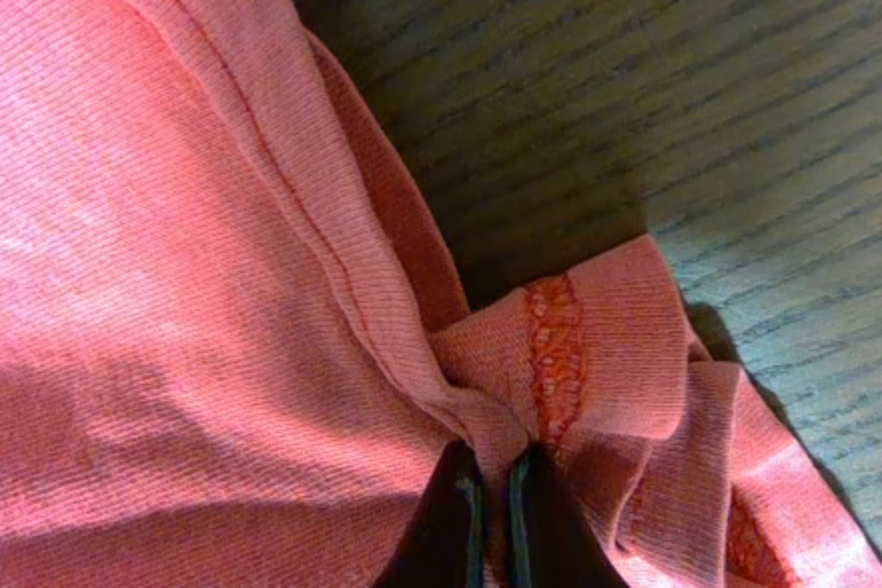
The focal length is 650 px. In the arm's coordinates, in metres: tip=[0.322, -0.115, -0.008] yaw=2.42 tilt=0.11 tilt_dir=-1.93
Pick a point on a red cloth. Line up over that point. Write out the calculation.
Red cloth: at (183, 362)
Spot straight below the gripper: (491, 468)
Error right in the picture ≈ -0.046 m
Error up in the picture ≈ 0.016 m
Picture right, in the arm's axes = (cos(yaw), sin(yaw)) = (cos(2.42), sin(2.42)) = (-0.751, 0.661)
Picture up, in the arm's axes = (-sin(yaw), cos(yaw)) = (-0.661, -0.751)
Move = error right · picture right + error up · picture up = -0.046 · (-0.751, 0.661) + 0.016 · (-0.661, -0.751) = (0.024, -0.042) m
Target = tip + move = (0.322, -0.115) + (0.024, -0.042) = (0.346, -0.157) m
Distance to move = √(0.024² + (-0.042)²) = 0.048 m
Lined up before moving (within 0.02 m)? 0.048 ≥ 0.02, so no
